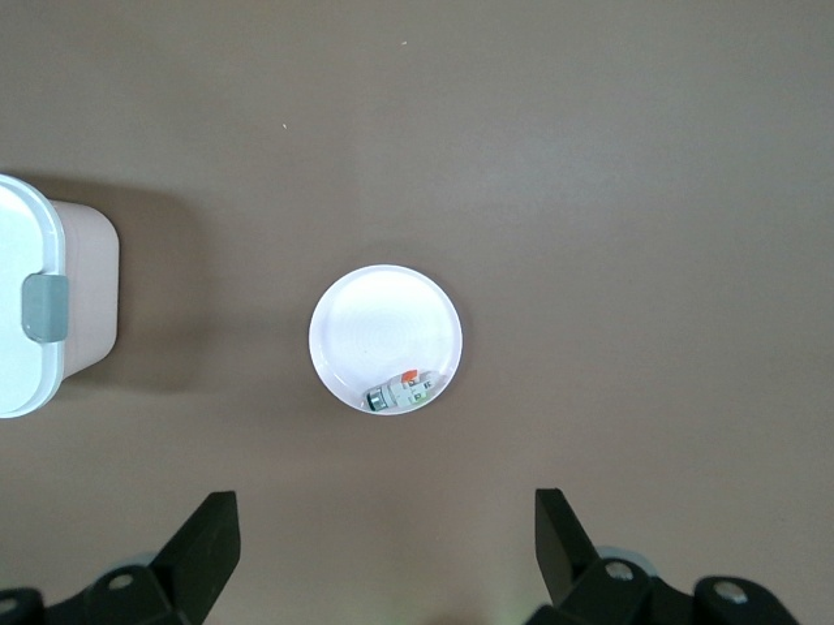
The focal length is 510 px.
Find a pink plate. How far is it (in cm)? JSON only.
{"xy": [386, 326], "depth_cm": 61.6}
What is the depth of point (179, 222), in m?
0.612
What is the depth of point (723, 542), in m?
0.651
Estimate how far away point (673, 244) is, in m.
0.596
